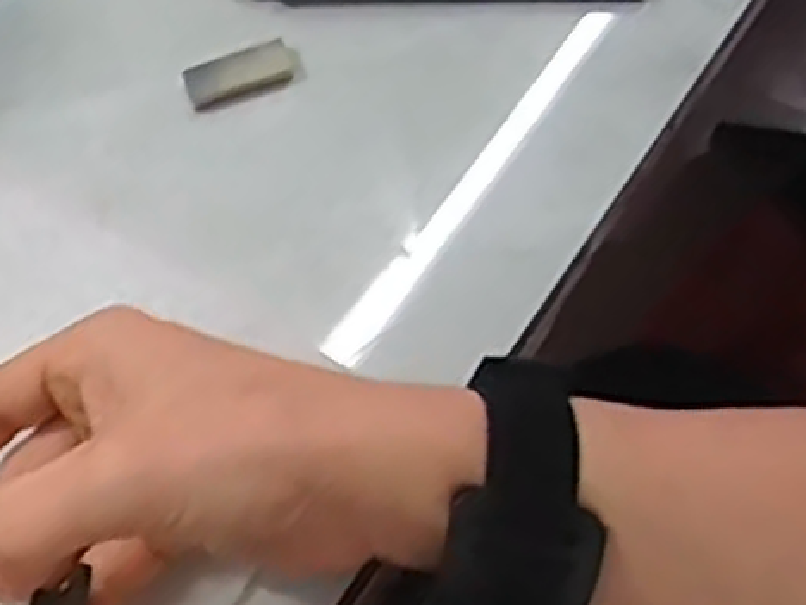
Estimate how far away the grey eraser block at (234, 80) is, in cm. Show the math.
Edge pixels: (185, 92), (297, 56)
Real size ≈ 3.9 cm
Apparent size = √((297 - 185)² + (92 - 56)²) = 118 px
Focal length ≈ 1220 px
Depth = focal length · real size / apparent size = 1220 · 3.9 / 118 = 40.3 cm
